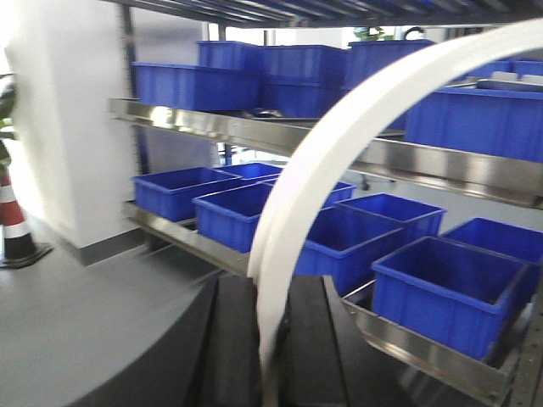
From the surface at (388,150) to the PVC pipe at pixel (339,144) it is 96.7 cm.
The PVC pipe at pixel (339,144) is at a depth of 9.0 cm.
Measured from the camera, the surface at (208,320) is 8.8 cm away.
From where the picture was taken, the surface at (372,110) is about 8.9 cm away.
